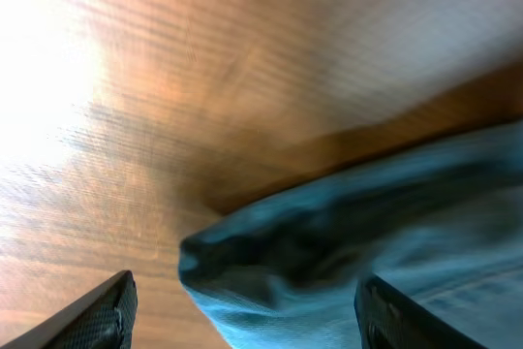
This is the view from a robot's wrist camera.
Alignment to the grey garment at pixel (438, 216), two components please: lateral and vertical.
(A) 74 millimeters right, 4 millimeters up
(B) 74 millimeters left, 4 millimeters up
A
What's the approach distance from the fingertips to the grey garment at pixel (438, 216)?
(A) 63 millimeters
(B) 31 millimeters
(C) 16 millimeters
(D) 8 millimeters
B
